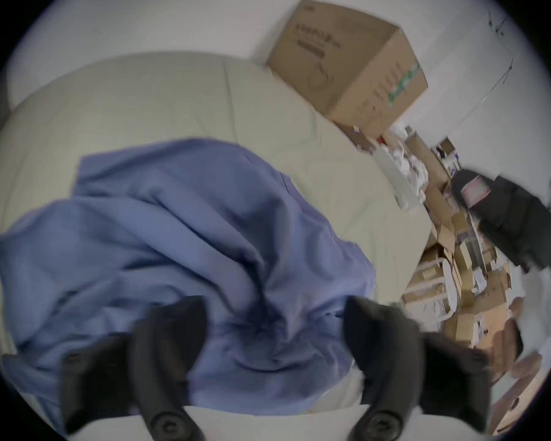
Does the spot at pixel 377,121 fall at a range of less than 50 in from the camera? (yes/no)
yes
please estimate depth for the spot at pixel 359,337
2.9 in
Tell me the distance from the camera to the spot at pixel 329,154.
16.7 in
